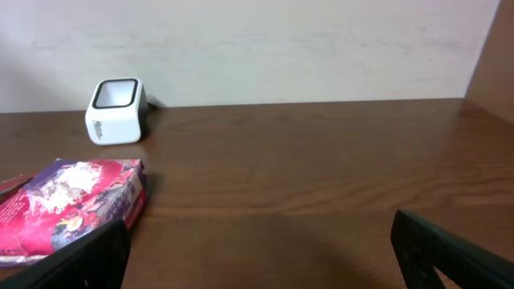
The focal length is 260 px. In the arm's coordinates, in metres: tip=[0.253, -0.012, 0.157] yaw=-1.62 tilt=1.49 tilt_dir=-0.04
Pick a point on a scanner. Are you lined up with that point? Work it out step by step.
Scanner: at (115, 111)
Where the gripper would land if lowered vertically: below the image
Gap right in the image: about -0.245 m
Gap up in the image: about 0.347 m
Image right, in the arm's axes = (cos(yaw), sin(yaw)) = (cos(-1.62), sin(-1.62)) = (-0.049, -0.999)
Image up, in the arm's axes = (-sin(yaw), cos(yaw)) = (0.999, -0.049)
Move = gap right * image right + gap up * image up = -0.245 * (-0.049, -0.999) + 0.347 * (0.999, -0.049) = (0.359, 0.228) m
Target = tip + move = (0.253, -0.012) + (0.359, 0.228) = (0.612, 0.216) m
Distance to move = sqrt(0.359^2 + 0.228^2) = 0.425 m
Lined up (within 0.02 m)? 0.425 >= 0.02, so no
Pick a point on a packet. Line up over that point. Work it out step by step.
Packet: at (73, 197)
Where the gripper would land if lowered vertically: below the image
Gap right in the image: about -0.191 m
Gap up in the image: about 0.138 m
Image right, in the arm's axes = (cos(yaw), sin(yaw)) = (cos(-1.62), sin(-1.62)) = (-0.049, -0.999)
Image up, in the arm's axes = (-sin(yaw), cos(yaw)) = (0.999, -0.049)
Move = gap right * image right + gap up * image up = -0.191 * (-0.049, -0.999) + 0.138 * (0.999, -0.049) = (0.147, 0.184) m
Target = tip + move = (0.253, -0.012) + (0.147, 0.184) = (0.400, 0.172) m
Distance to move = sqrt(0.147^2 + 0.184^2) = 0.236 m
Lined up before the move (within 0.02 m)? 0.236 >= 0.02, so no
